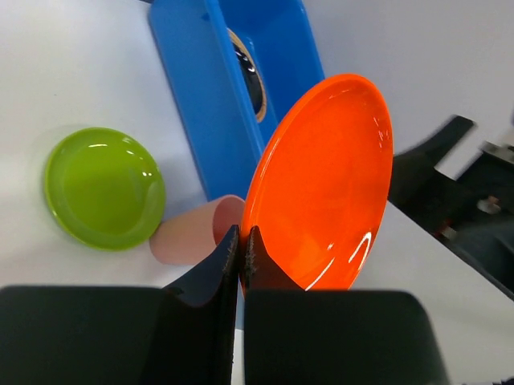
Query: Would the lime green plate at pixel (104, 184) make it through a 0.09 metres-wide passage?
A: Yes B: No
Result: B
Query: Which is nearest the camera out of the orange plate at pixel (316, 200) and the pink cup?
A: the orange plate B: the pink cup
Result: A
